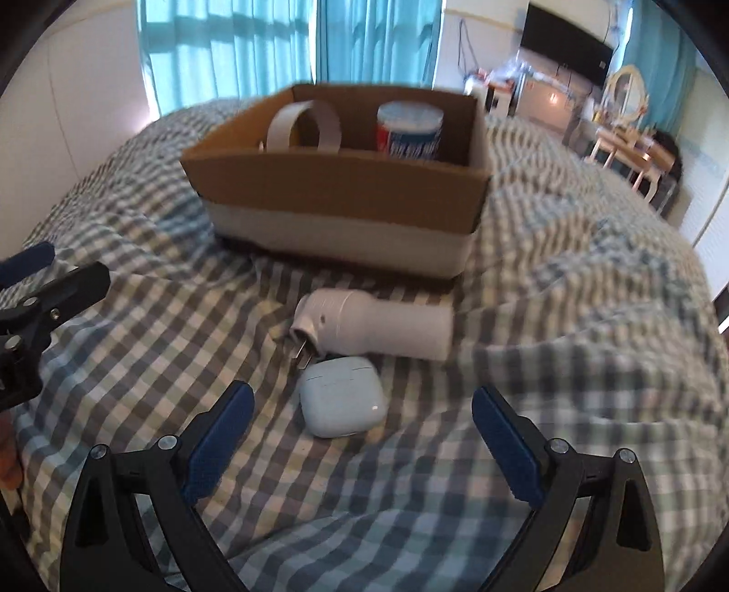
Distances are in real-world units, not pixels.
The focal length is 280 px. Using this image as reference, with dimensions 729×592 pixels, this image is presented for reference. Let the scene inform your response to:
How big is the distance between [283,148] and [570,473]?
0.28 m

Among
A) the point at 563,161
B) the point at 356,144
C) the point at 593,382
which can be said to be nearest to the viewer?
the point at 593,382

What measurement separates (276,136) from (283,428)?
0.23 metres

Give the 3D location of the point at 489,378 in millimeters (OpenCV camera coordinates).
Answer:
(72, 41, 145)

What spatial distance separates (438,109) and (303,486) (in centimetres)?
34.6

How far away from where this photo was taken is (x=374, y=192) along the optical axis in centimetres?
14.9

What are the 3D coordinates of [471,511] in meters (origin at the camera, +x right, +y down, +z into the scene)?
(0.045, 0.085, 0.087)

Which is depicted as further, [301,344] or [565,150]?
[565,150]

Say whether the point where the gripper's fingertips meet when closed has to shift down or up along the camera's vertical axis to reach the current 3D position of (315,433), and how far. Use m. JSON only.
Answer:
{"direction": "down", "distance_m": 0.037}

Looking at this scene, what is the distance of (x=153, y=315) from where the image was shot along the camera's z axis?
0.15 meters

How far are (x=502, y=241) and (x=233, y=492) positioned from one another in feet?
0.92

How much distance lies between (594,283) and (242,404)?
0.25 meters

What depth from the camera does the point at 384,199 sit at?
0.15m

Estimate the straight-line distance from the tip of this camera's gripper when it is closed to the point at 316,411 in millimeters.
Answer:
42

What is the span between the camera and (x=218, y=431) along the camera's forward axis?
74mm

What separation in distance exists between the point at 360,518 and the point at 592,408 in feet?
0.43

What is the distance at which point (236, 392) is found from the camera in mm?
91

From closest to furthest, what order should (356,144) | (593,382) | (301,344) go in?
1. (593,382)
2. (301,344)
3. (356,144)

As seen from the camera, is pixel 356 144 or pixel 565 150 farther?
pixel 565 150

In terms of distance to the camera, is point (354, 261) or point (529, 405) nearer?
point (529, 405)

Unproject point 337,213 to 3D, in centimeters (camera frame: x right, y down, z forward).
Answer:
(-1.6, -5.8, 16.8)

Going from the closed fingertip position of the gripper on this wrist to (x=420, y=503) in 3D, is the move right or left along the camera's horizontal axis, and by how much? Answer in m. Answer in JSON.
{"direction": "right", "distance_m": 0.024}

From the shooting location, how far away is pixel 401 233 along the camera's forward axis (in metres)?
0.17

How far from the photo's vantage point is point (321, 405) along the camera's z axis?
153 millimetres

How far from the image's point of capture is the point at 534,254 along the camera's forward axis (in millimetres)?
214

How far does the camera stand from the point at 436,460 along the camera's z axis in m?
0.12

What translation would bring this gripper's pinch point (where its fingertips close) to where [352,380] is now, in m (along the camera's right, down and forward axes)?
(-0.008, 0.008, 0.033)
